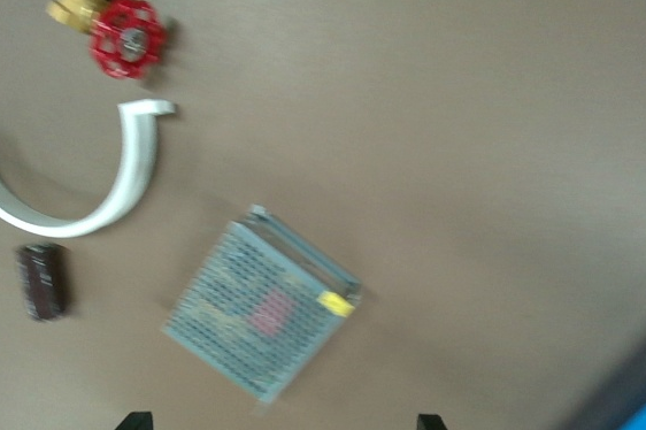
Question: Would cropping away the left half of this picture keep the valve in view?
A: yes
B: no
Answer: B

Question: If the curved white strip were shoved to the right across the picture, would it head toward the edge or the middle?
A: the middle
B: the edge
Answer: A

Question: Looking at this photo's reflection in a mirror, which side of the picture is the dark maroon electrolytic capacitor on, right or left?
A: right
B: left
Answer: A

